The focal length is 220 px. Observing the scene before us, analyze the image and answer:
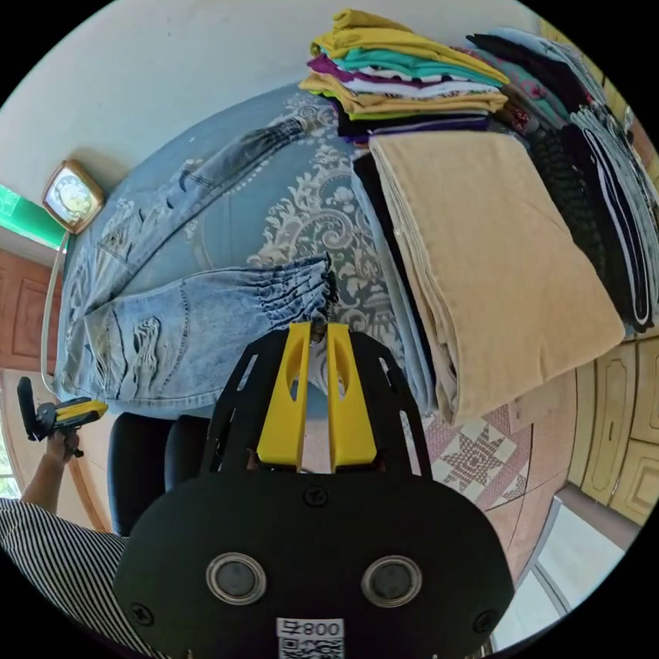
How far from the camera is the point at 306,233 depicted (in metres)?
0.349

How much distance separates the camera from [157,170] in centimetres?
51.3

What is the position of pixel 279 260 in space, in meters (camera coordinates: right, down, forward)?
(-0.083, -0.116, 0.347)

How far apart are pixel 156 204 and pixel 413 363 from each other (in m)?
0.796

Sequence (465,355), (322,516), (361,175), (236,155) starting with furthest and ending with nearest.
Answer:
(236,155), (361,175), (465,355), (322,516)

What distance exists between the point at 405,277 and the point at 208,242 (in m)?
0.392

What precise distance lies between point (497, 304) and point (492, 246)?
0.216 feet

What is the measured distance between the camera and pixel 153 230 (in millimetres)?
441

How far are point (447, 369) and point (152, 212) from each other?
811 mm

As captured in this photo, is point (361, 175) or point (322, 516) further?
point (361, 175)

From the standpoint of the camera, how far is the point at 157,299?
0.377 meters

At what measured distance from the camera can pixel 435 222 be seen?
19.7 cm

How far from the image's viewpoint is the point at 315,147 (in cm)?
38.4

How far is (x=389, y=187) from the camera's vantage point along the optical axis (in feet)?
0.719

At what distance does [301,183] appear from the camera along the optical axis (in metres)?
0.370

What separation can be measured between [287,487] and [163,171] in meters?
0.947

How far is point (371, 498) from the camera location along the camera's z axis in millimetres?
45

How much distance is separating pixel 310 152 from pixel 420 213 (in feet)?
1.157

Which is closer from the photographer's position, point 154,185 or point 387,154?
point 387,154

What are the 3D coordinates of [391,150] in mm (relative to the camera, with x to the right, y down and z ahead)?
(77, -209, 198)

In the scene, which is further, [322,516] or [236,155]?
[236,155]

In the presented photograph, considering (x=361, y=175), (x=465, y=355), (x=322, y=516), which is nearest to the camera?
(x=322, y=516)

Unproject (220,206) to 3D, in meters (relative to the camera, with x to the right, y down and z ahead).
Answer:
(-0.242, -0.279, 0.403)
